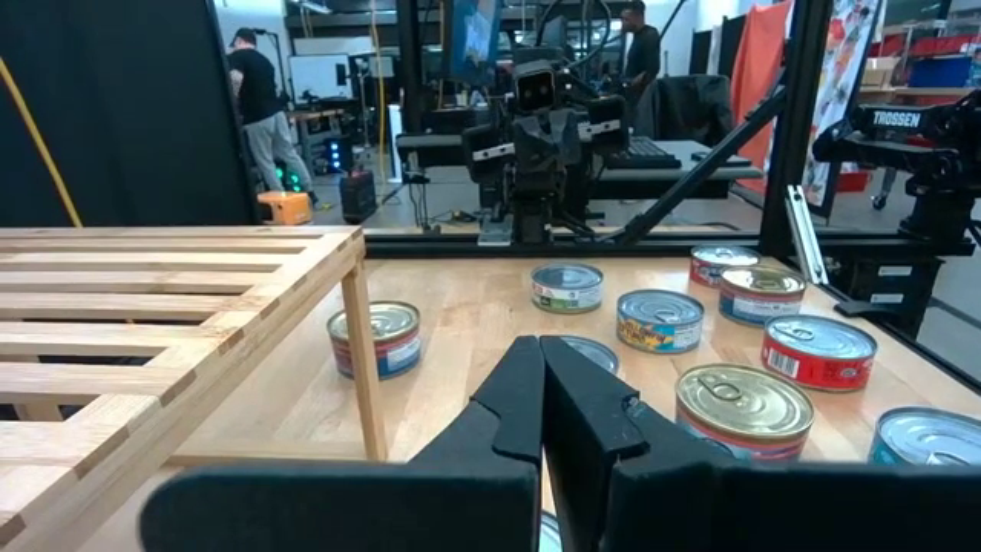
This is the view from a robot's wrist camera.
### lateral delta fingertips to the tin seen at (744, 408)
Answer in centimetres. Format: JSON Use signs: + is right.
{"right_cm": 15.3}

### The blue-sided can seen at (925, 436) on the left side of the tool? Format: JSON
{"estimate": false}

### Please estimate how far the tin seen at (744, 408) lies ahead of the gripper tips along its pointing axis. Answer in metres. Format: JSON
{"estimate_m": 0.180}

